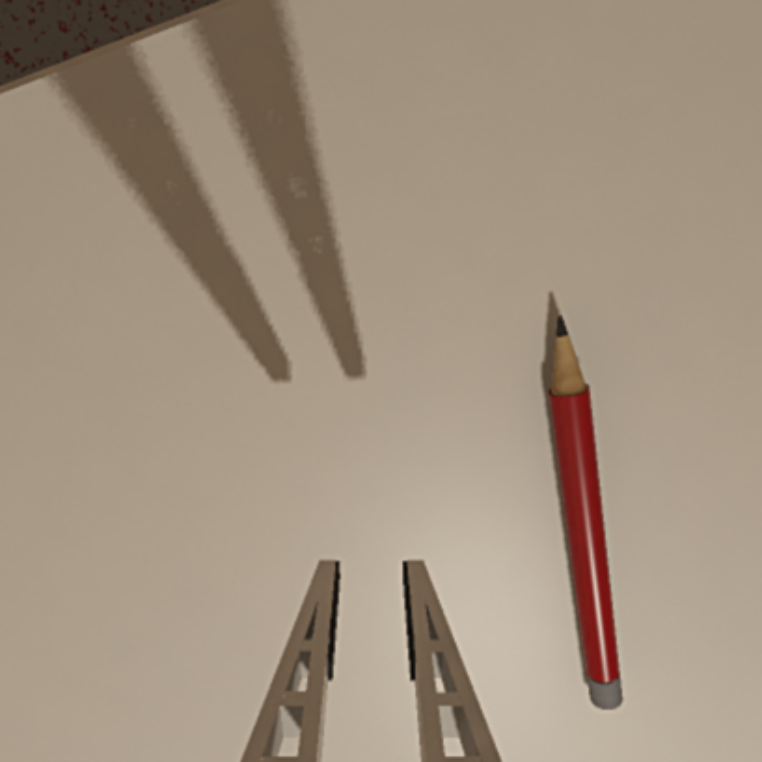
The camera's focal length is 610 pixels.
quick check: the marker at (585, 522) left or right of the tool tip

right

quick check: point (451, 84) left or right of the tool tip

right

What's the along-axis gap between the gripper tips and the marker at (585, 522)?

around 3.4 cm

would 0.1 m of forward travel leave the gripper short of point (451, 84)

no

